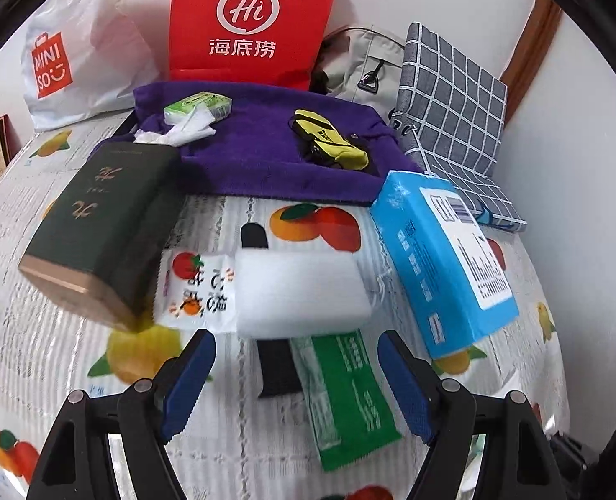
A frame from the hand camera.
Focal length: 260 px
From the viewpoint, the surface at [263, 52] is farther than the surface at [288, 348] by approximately 12.8 cm.
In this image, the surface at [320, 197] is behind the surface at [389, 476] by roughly 11.5 cm.
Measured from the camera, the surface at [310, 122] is 28.1 cm away.
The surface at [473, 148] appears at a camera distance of 37.2 cm.
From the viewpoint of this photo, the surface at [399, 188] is 20.4 cm away.
